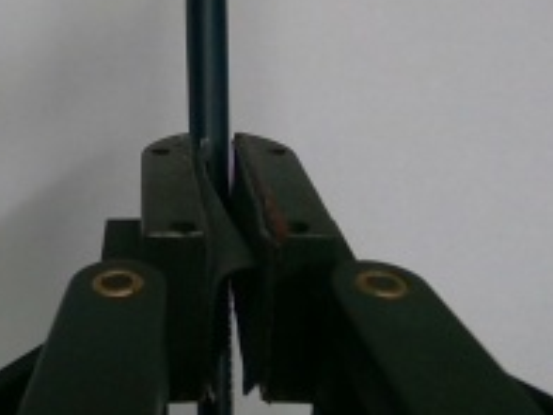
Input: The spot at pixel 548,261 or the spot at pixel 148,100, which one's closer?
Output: spot at pixel 148,100
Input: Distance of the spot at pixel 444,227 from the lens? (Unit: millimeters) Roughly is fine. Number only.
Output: 161
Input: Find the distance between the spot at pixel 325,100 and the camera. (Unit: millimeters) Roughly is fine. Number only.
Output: 160
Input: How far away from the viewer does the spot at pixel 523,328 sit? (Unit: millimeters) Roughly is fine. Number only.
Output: 160
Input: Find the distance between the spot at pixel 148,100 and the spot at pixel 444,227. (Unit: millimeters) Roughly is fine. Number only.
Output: 79
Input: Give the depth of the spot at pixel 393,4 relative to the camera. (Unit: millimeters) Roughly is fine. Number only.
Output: 176
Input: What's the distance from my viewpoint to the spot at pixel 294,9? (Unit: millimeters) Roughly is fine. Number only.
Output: 165
